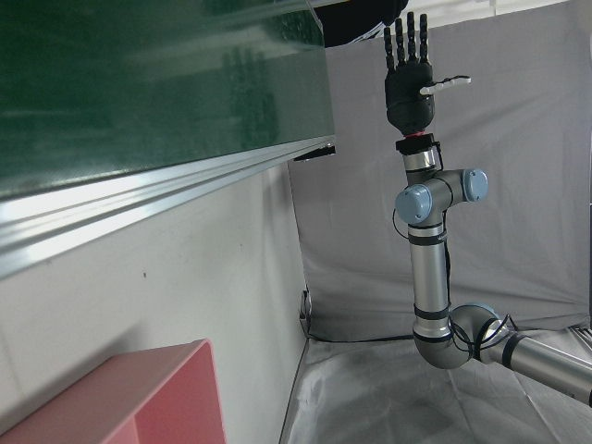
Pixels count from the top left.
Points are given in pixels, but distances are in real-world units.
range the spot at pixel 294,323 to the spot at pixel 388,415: 38.0cm
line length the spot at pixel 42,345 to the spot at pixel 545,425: 107.3cm
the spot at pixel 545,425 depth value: 98.5cm
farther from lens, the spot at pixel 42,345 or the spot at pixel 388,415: The spot at pixel 388,415
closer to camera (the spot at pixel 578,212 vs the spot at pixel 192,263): The spot at pixel 192,263
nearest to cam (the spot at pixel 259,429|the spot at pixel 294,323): The spot at pixel 259,429
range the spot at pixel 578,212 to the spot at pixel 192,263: 124.1cm
